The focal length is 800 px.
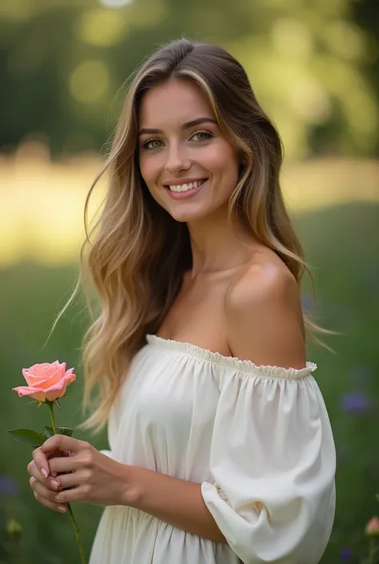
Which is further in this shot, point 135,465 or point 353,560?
point 353,560

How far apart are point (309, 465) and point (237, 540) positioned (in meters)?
0.21

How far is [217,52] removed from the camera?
1.93m

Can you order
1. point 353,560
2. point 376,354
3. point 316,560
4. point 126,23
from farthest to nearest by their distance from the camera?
point 126,23 → point 376,354 → point 353,560 → point 316,560

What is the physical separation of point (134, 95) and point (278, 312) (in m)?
0.66

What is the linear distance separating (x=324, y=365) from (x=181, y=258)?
1955mm

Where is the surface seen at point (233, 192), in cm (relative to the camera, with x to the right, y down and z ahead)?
(10, -22, 193)

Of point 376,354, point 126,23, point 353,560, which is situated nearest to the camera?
point 353,560

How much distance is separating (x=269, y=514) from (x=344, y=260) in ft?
10.4

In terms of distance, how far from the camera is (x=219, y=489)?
5.66ft

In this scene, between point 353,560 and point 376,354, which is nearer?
point 353,560

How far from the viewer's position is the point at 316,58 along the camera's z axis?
16.5ft

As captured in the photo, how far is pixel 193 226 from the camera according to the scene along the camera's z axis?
6.76 ft

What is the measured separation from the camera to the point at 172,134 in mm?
1858

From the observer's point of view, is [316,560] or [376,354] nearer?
[316,560]

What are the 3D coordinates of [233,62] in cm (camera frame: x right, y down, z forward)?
(11, -53, 194)

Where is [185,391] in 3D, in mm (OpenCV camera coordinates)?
(-10, 241, 1766)

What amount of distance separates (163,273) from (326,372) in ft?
6.47

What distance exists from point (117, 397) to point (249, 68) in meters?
3.43

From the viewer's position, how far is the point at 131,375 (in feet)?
6.76

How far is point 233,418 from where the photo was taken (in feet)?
5.49

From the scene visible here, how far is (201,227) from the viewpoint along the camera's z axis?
2.03 m

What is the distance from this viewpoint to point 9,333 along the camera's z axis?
4215 mm
